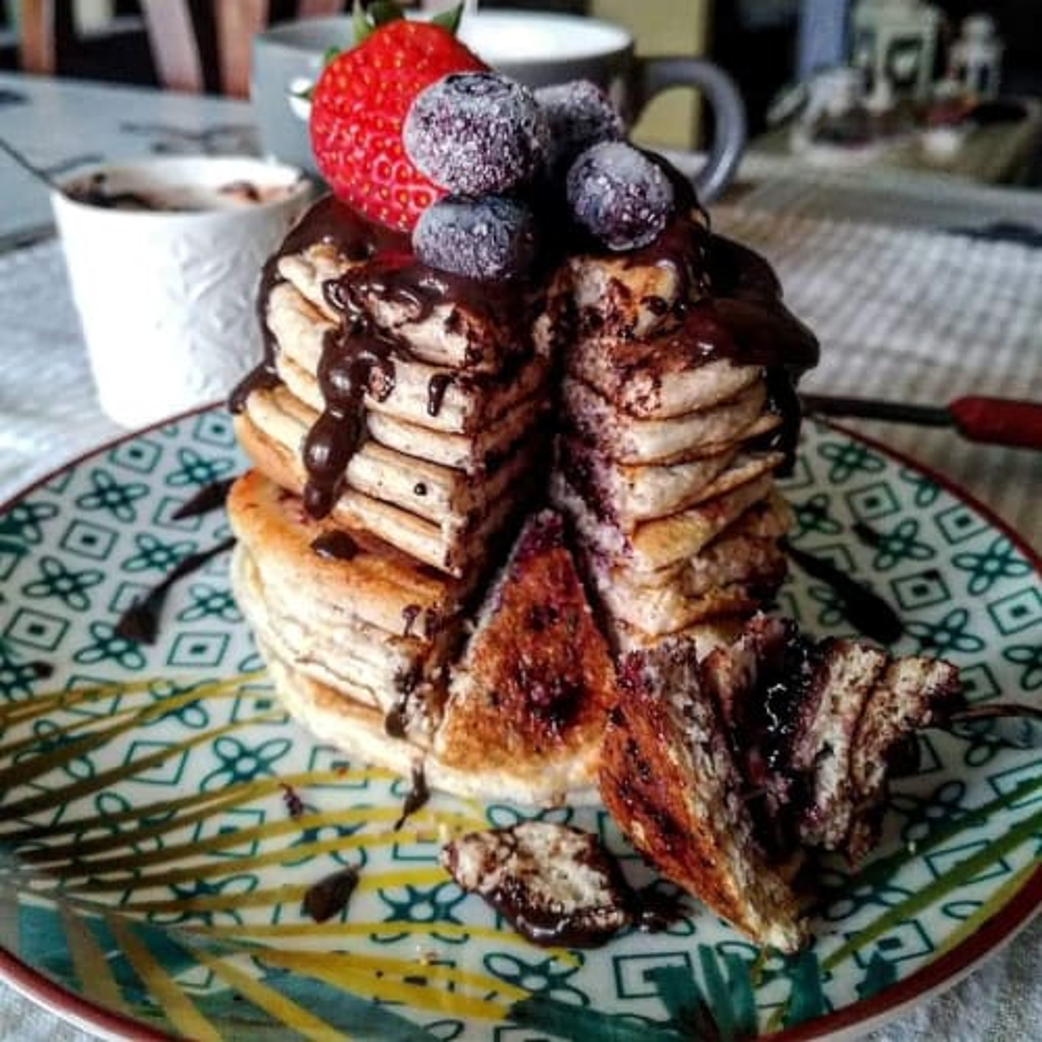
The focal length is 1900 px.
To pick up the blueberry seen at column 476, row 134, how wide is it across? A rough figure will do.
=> About 2 cm
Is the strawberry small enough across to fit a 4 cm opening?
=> Yes
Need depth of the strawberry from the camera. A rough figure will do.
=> About 27 cm
